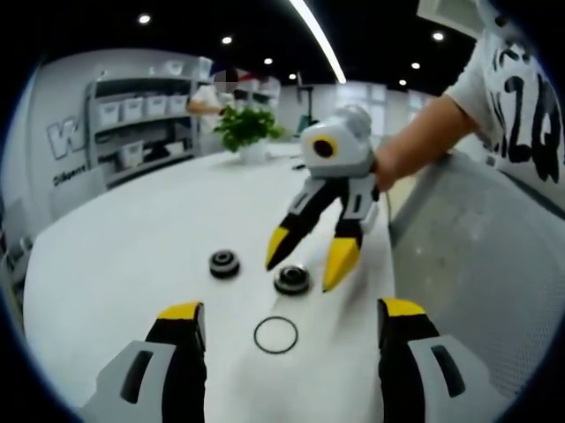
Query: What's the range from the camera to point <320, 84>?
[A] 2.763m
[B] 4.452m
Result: B
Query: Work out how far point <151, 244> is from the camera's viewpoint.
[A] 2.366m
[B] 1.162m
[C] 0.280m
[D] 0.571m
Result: C
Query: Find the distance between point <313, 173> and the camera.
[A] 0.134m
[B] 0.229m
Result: B
